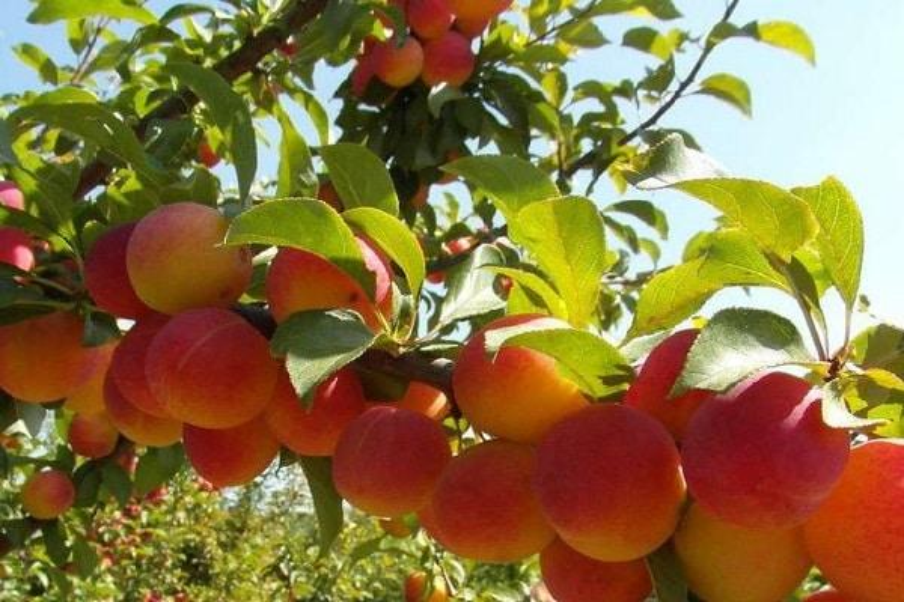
Let's figure out how wide the apricot at (x=763, y=453) is. Measure in m. 0.039 m
What's the camera depth reading for the apricot at (x=763, y=453)? Measure in m. 0.328 m
What is the depth value of the green leaf at (x=571, y=355)? Measure in m. 0.366 m
